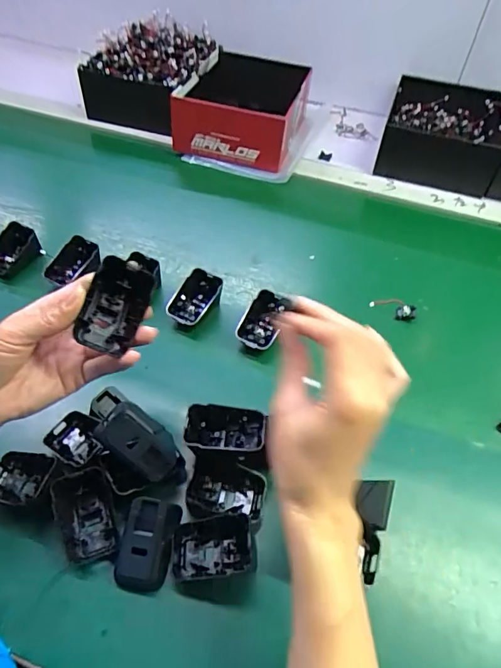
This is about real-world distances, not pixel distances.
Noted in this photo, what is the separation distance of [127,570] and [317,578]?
0.17 metres

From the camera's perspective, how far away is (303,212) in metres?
0.72

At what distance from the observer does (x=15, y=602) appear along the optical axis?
363mm

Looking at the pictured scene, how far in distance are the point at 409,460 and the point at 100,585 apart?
11.29 inches

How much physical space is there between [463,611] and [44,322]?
392 millimetres

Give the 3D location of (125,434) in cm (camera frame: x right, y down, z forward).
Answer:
(-10.3, 8.2, 37.8)

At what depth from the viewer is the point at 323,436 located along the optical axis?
0.27 m

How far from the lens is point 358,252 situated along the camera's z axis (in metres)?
0.68

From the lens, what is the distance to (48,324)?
0.32 metres

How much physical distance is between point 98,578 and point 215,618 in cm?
10.0

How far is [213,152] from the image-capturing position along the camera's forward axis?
77.1cm

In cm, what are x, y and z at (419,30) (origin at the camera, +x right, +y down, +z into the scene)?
(33.4, -60.1, 91.3)

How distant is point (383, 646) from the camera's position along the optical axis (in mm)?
357

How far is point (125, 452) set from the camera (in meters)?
0.38

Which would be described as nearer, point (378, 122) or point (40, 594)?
point (40, 594)

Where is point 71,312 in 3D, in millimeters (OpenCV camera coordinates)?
(-125, -15, 322)

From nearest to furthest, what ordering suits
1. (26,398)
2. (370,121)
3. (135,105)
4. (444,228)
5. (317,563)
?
(317,563) < (26,398) < (444,228) < (135,105) < (370,121)

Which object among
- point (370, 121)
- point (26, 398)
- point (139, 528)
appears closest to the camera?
point (26, 398)

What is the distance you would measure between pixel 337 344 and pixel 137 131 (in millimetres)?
750

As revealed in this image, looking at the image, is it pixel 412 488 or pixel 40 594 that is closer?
pixel 40 594

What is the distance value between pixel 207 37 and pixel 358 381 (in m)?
0.88

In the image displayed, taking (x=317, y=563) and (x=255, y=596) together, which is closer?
(x=317, y=563)

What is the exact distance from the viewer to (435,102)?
845mm
